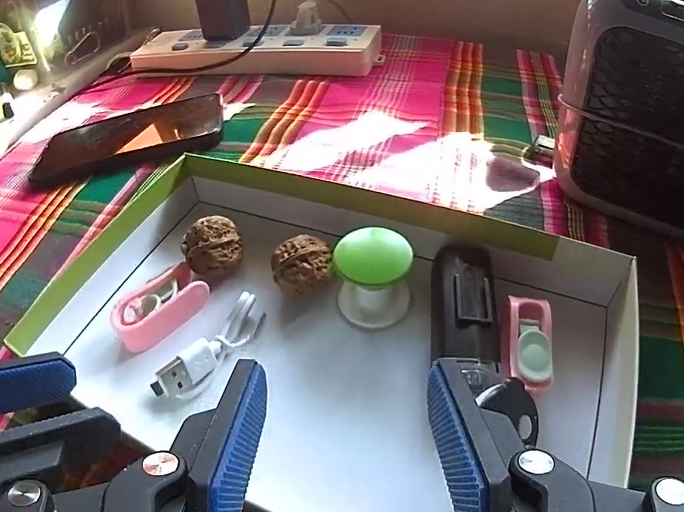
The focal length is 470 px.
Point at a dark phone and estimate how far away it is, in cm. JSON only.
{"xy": [164, 132], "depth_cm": 32.6}
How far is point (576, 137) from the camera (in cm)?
22.9
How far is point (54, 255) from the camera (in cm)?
25.7
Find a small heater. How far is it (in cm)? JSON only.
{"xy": [668, 84], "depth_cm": 18.0}
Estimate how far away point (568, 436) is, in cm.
16.1
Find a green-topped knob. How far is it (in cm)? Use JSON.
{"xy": [373, 256], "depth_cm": 19.3}
